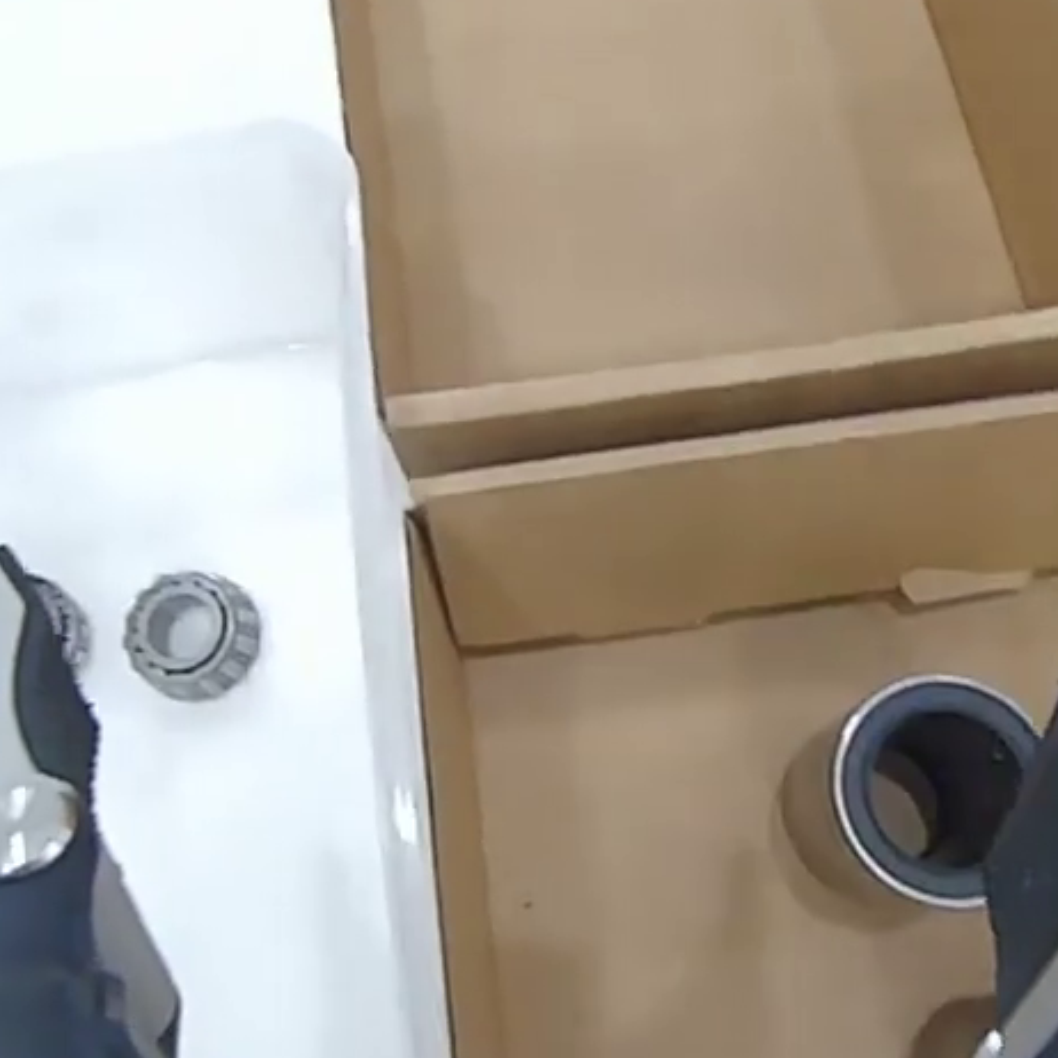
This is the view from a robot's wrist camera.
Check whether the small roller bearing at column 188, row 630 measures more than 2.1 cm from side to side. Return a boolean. true
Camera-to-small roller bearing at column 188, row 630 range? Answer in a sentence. The range from the camera to the small roller bearing at column 188, row 630 is 32.5 cm.
